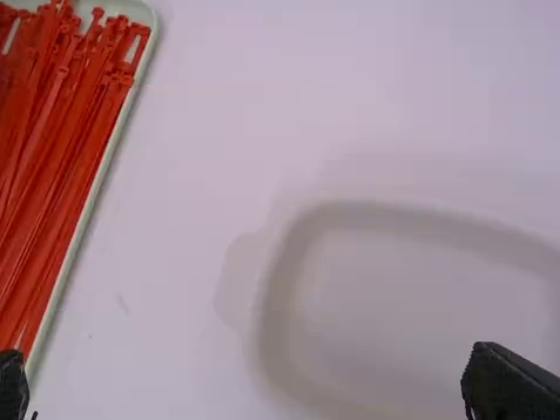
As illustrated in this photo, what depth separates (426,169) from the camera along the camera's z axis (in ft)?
1.079

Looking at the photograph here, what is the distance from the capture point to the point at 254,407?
0.299 metres

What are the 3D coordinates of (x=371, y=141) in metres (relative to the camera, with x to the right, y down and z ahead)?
(0.066, -0.050, 0.340)

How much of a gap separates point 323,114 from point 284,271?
0.122 metres

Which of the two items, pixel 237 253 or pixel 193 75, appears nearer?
pixel 237 253

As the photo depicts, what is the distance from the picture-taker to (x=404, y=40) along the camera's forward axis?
0.360 metres

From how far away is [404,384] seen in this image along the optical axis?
0.953 feet

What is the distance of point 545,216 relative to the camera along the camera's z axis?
310 mm

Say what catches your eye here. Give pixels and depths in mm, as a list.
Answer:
- dish (420, 317): 300 mm

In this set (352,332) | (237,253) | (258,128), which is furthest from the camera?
(258,128)

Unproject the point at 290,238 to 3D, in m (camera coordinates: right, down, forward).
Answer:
(0.007, 0.020, 0.326)

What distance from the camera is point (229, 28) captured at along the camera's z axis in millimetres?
385

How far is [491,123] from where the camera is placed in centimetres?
33.2

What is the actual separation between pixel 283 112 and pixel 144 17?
0.522 feet

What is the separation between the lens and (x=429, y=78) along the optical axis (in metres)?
0.348

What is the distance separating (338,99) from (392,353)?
18.6 centimetres

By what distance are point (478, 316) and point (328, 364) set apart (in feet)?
0.323

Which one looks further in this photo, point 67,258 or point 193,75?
point 193,75
